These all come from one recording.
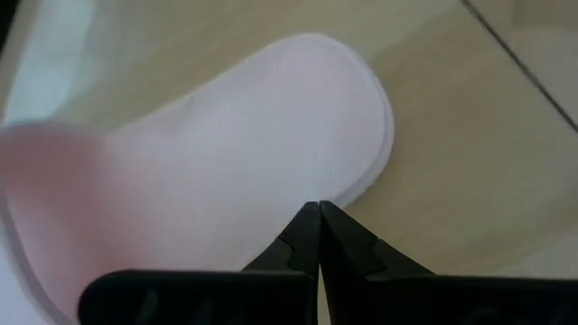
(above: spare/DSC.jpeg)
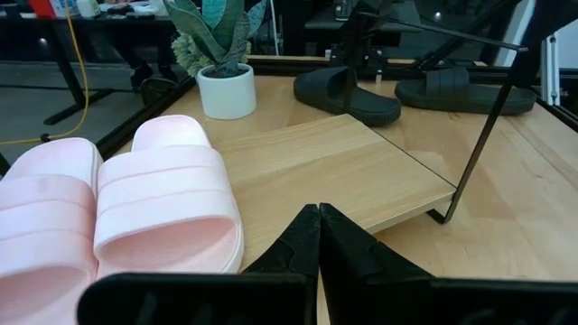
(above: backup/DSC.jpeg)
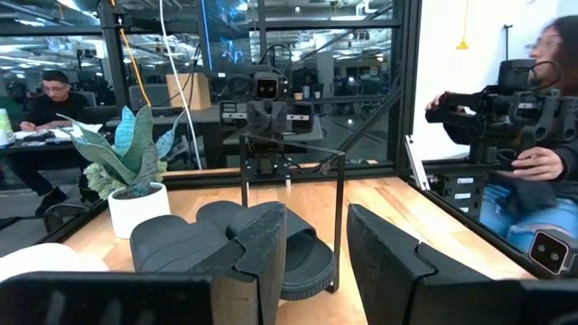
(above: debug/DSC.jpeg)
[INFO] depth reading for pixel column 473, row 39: 0.744 m
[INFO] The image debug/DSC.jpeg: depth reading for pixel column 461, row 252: 0.441 m
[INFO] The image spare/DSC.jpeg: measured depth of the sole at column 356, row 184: 0.153 m
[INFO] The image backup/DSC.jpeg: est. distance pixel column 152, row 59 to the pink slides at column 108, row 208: 2.679 m
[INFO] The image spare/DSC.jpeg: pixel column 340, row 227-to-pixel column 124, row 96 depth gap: 0.158 m
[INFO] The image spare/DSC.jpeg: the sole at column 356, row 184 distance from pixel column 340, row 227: 0.074 m
